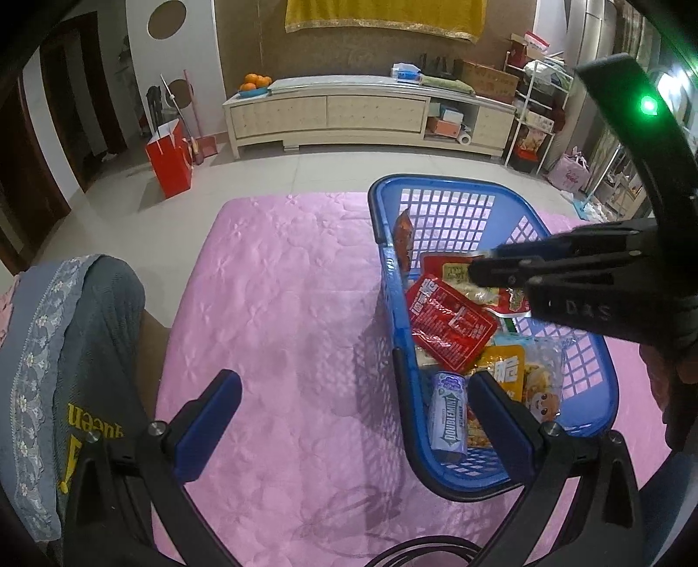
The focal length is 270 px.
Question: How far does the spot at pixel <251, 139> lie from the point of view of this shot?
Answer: About 50.8 in.

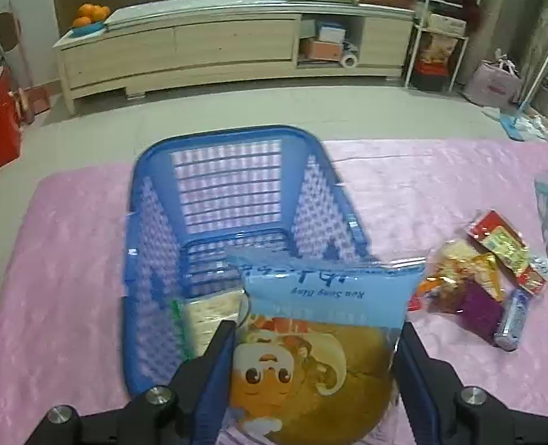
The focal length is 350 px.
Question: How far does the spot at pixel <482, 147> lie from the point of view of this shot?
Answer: About 22.7 in.

